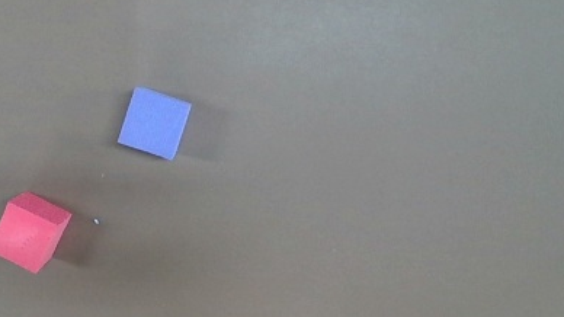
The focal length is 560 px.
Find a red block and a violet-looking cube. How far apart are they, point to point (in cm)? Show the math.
Red block: at (32, 226), depth: about 60.2 cm
Violet-looking cube: at (154, 118), depth: about 58.0 cm
Difference across the image: about 17.4 cm
Depth difference = 60.2 - 58.0 = 2.2 cm
Straight-line distance = sqrt(difference across the image^2 + depth difference^2) = sqrt(17.4^2 + 2.2^2) = 17.5 cm
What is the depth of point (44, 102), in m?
0.636
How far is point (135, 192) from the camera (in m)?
0.653
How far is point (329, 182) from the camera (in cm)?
64.5
